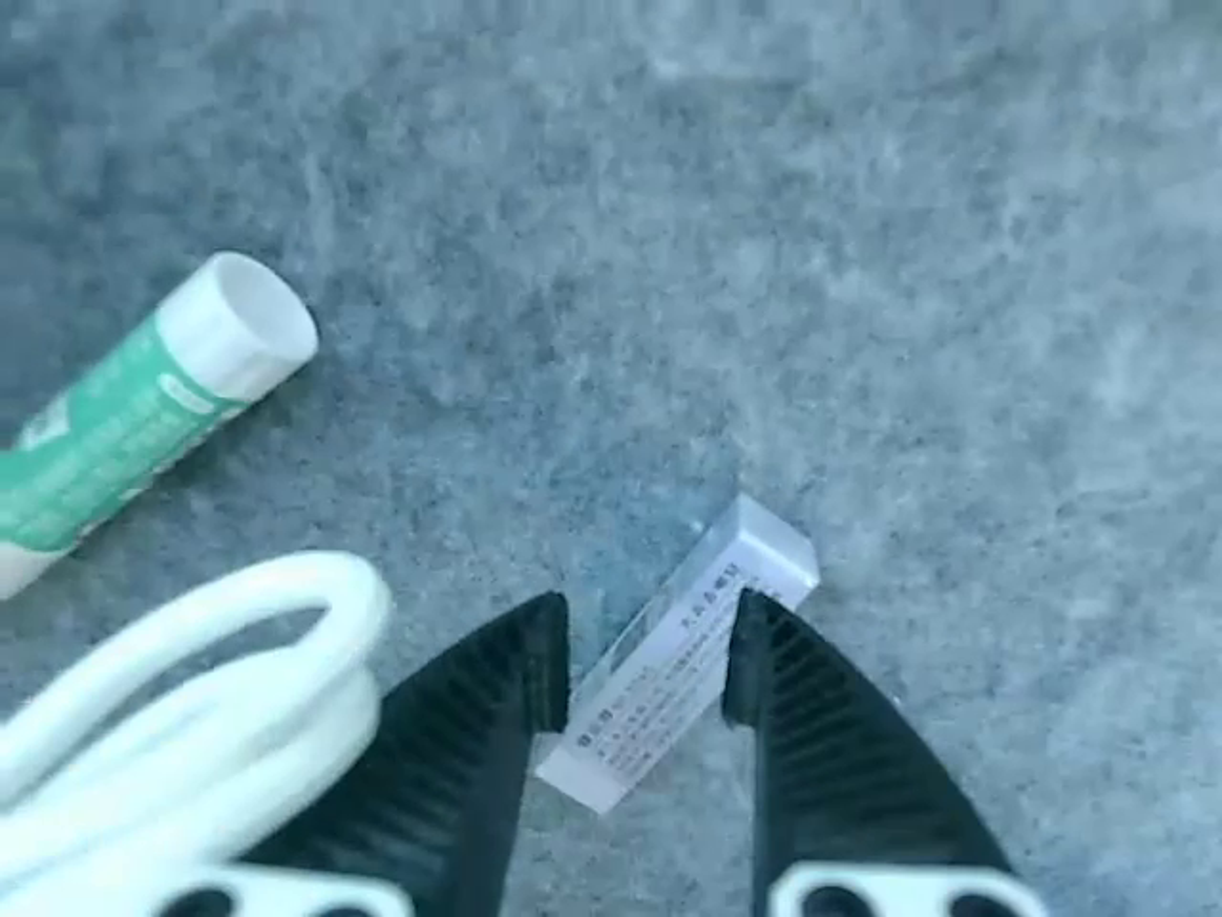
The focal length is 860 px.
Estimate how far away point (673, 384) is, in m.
0.141
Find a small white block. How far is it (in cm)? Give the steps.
Location: (673, 665)
Edges: (558, 789), (789, 525)
Size in the image = √((789 − 558)² + (789 − 525)²) = 351 px
Actual size ≈ 6.1 cm
Distance = focal length × actual size ÷ size in the image = 860 × 6.1 ÷ 351 = 14.9 cm
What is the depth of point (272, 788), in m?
0.078
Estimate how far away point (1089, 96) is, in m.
0.121
